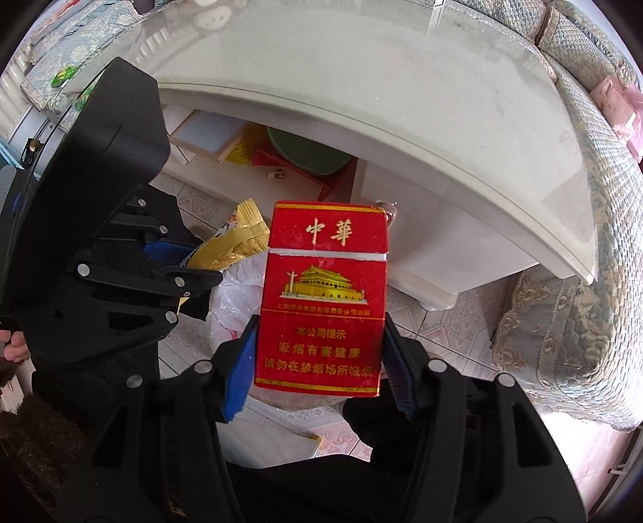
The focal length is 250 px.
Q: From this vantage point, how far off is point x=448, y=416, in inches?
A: 1.9
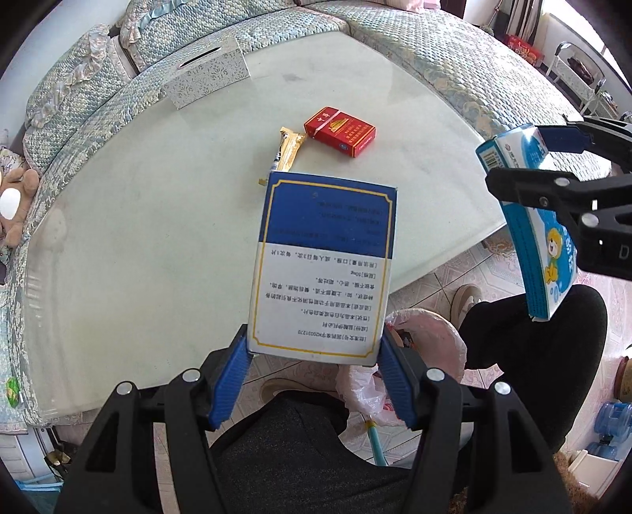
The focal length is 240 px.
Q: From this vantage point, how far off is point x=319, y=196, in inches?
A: 4.1
